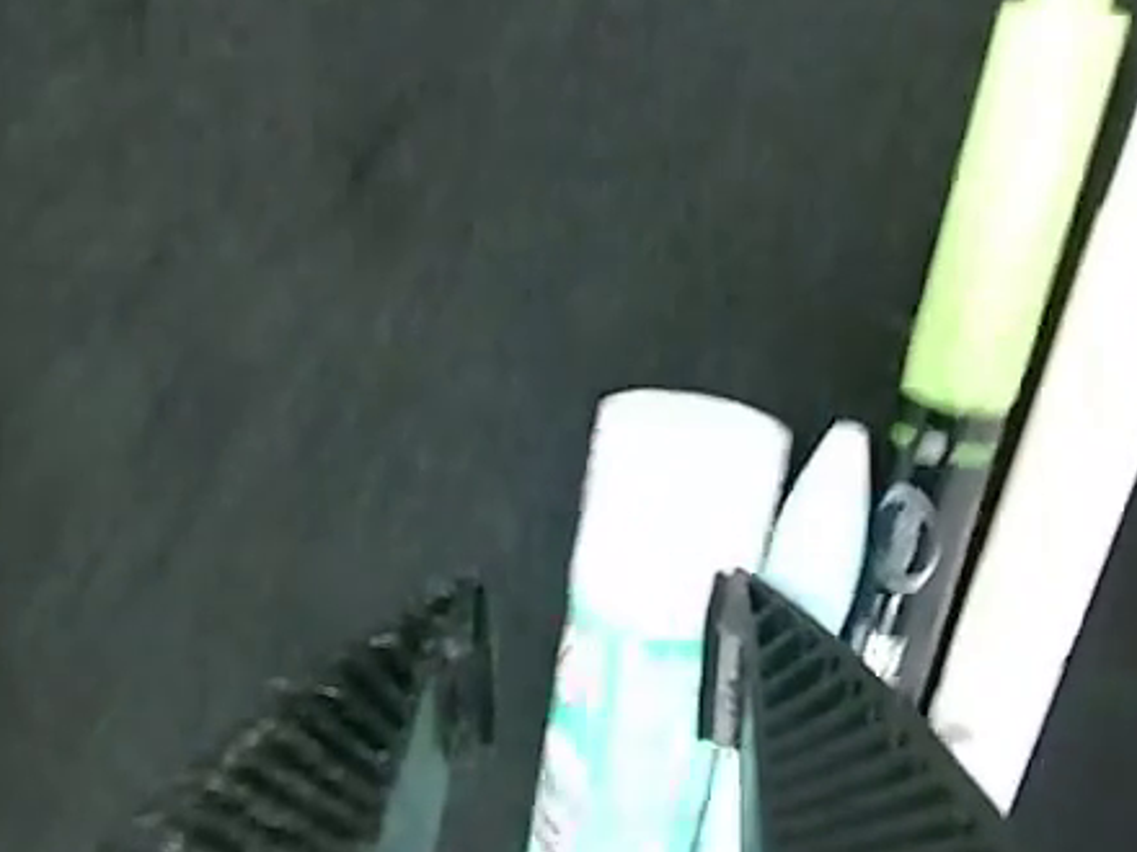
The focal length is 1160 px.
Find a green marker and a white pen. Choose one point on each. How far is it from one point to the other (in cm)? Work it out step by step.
Green marker: pixel (1014, 189), depth ≈ 11.4 cm
White pen: pixel (1104, 367), depth ≈ 11.7 cm
Difference across the image ≈ 2.0 cm
Depth difference = 11.7 − 11.4 = 0.3 cm
Straight-line distance = √(difference across the image² + depth difference²) = √(2.0² + 0.3²) = 2.0 cm
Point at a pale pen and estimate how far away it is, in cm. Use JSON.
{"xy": [825, 509], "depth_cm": 12.5}
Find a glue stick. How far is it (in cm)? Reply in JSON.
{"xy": [618, 755], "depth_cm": 12.7}
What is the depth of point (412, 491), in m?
0.13
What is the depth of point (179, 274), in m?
0.12
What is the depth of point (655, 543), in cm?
11.8
